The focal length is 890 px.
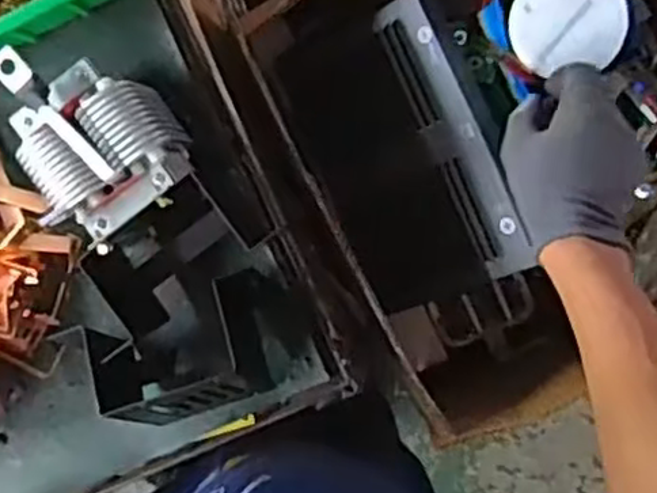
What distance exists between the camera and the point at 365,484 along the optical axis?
2.337ft

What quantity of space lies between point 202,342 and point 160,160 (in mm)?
160

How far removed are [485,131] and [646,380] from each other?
308 millimetres

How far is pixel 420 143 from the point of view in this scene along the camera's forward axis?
0.789 meters

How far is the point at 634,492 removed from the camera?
1.582 feet

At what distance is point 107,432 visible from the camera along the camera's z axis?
28.32 inches

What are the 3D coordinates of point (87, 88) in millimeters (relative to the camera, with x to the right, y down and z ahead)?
(-168, -110, 612)

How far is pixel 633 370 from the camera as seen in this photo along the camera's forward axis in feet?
1.679

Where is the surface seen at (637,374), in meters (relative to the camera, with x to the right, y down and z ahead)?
(0.174, 0.071, 0.509)

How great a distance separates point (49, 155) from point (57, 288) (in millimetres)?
113

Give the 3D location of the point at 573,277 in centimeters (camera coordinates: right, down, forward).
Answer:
(15.4, 1.9, 56.2)

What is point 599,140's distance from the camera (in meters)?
0.586

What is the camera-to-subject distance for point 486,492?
1456 mm

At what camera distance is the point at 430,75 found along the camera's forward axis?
767 mm

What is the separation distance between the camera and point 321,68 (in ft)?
3.044
